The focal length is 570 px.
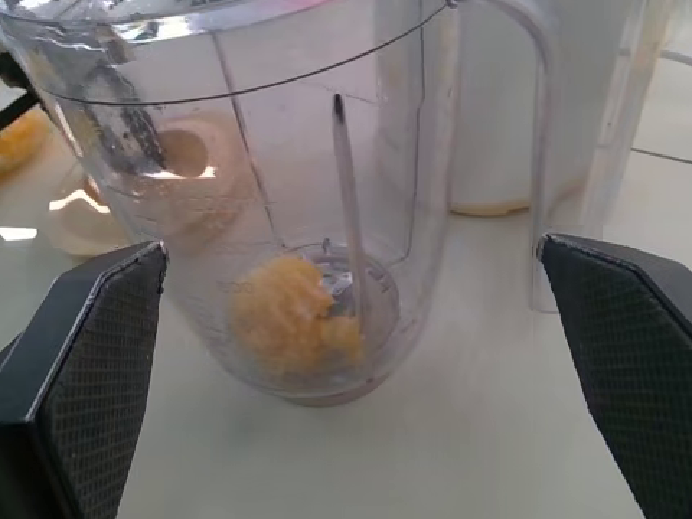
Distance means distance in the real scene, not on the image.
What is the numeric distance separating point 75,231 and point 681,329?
1.024 feet

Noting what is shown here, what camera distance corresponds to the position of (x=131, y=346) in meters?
0.079

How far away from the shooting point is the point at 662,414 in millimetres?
73

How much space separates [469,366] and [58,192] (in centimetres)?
30.5

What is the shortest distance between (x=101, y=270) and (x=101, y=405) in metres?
0.019

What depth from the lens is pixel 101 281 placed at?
0.240 ft

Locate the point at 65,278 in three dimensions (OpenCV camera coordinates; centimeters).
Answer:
(-3.8, 0.3, 7.4)

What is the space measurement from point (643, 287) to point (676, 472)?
0.072 ft

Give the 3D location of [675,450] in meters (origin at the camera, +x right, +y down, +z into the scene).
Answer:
(0.039, 0.022, 0.071)

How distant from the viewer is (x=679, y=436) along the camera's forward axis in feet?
0.230

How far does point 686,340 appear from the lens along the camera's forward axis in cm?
6.8

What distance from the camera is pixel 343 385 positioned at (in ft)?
0.766

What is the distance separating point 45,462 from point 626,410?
0.238 ft

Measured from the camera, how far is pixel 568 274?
0.314 ft

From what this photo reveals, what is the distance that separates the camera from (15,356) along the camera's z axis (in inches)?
2.40

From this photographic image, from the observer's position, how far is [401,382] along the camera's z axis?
0.240 metres

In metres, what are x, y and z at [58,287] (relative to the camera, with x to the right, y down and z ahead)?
(-0.038, 0.004, 0.072)
